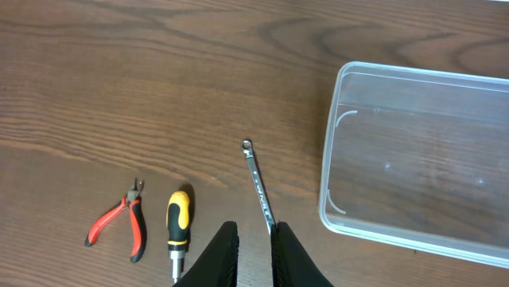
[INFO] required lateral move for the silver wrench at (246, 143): left
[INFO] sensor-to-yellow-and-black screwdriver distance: 33.5 centimeters
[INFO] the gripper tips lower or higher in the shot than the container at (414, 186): lower
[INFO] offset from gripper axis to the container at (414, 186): right by 21.3 centimeters / down by 13.1 centimeters
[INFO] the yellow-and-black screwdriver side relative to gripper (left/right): left
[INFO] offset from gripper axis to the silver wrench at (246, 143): left by 1.4 centimeters / down by 9.2 centimeters
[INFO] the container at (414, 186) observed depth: 34.4 centimeters
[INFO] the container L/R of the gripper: right
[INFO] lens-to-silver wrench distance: 37.5 centimeters
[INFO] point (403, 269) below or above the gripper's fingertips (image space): below
